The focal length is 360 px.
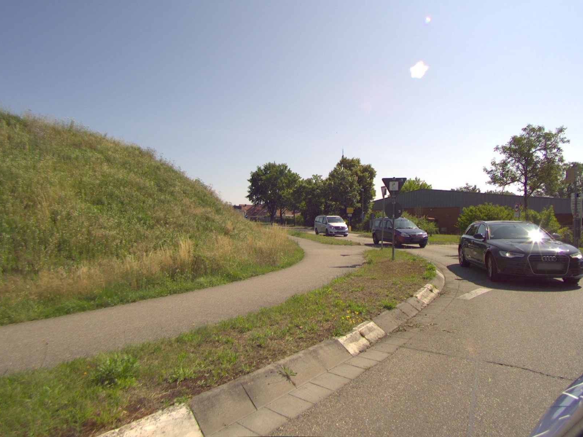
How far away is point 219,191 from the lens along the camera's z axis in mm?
20393

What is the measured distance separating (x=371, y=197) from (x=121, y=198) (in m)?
49.6

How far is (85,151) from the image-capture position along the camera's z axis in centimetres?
1253

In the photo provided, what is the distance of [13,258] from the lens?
720 cm

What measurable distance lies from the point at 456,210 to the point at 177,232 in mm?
50056

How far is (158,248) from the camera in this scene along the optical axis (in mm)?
9554

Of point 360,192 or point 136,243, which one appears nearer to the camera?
point 136,243

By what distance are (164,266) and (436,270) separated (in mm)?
7084

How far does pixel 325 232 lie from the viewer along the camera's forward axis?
110 feet

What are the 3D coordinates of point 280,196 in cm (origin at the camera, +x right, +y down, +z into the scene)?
(-232, -444, 7722)

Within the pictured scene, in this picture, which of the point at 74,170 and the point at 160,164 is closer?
the point at 74,170

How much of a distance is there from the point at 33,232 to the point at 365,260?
9.57m

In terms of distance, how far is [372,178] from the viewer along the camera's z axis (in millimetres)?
57061

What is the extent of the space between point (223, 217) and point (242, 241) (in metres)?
2.83

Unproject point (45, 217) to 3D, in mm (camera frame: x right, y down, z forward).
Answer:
(-5759, -16, 8333)

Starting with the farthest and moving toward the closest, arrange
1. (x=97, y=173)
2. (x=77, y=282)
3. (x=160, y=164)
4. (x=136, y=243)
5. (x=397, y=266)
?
(x=160, y=164) → (x=97, y=173) → (x=397, y=266) → (x=136, y=243) → (x=77, y=282)

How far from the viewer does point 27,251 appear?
7329 mm

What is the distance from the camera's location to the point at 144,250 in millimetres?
9309

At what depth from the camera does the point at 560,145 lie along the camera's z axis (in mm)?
16456

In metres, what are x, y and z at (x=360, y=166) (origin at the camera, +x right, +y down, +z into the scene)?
(11.32, -8.31, 59.73)

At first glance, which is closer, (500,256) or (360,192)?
(500,256)

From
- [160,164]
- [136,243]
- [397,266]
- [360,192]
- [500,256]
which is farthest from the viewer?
[360,192]

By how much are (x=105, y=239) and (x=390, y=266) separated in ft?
25.8
